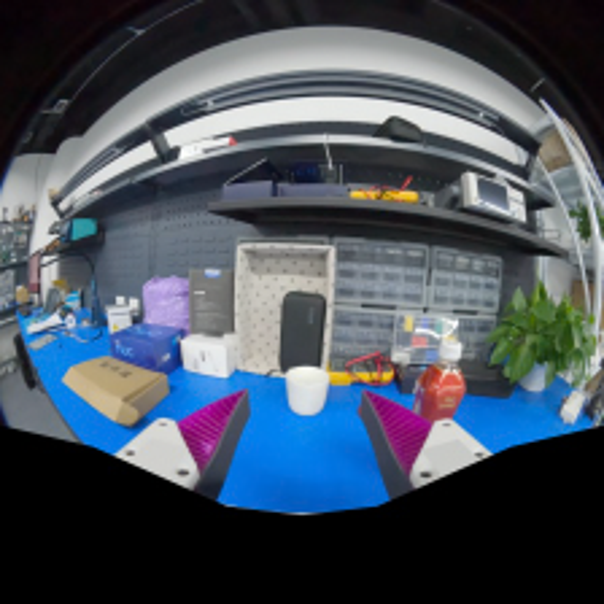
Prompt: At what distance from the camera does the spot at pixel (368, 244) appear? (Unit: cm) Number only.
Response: 62.4

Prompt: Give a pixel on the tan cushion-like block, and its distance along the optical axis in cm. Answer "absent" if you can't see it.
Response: (114, 389), 32.2 cm

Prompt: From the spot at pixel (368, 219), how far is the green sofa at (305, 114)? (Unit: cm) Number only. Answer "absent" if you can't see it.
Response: absent

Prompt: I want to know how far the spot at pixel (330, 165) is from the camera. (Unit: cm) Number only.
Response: 58.7

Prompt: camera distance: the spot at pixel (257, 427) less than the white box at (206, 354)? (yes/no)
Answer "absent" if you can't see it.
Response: yes

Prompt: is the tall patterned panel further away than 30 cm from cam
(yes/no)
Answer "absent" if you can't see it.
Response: yes

